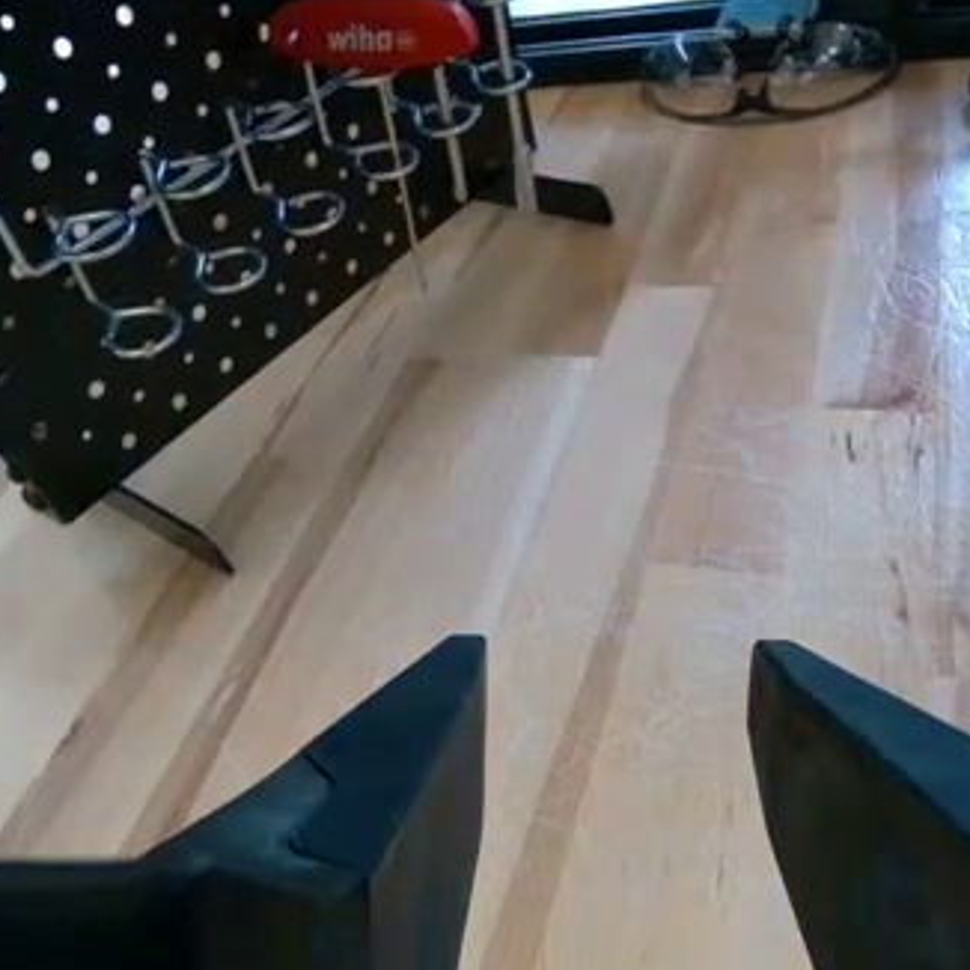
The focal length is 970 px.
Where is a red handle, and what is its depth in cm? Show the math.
Pixel: (346, 31)
Edge pixels: (272, 32), (477, 32)
Apparent size = 477 − 272 = 205 px
Real size ≈ 7.7 cm
Depth = focal length × real size ÷ apparent size = 970 × 7.7 ÷ 205 = 36.4 cm
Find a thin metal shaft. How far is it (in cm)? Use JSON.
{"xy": [388, 102], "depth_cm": 39.6}
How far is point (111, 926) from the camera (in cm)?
3.5
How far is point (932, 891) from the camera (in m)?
0.066
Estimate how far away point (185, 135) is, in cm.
34.5
